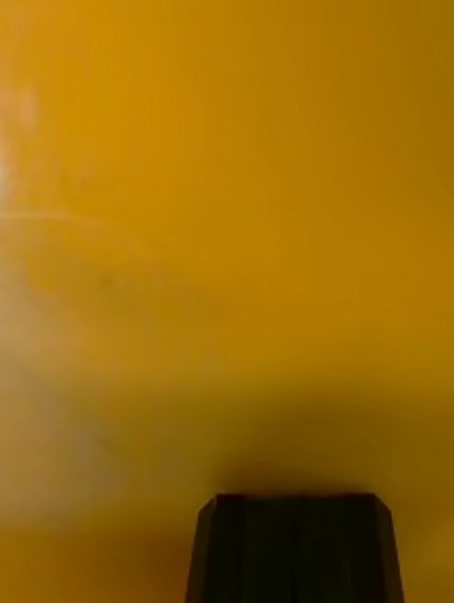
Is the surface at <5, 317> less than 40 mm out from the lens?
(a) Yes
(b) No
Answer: (b)
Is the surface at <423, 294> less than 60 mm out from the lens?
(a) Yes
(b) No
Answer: (b)
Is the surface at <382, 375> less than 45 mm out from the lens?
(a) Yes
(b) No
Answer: (b)
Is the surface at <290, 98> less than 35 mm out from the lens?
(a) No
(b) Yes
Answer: (a)
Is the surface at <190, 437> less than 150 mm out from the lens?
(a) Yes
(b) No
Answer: (a)
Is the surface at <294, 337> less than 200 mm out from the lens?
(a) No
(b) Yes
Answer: (b)
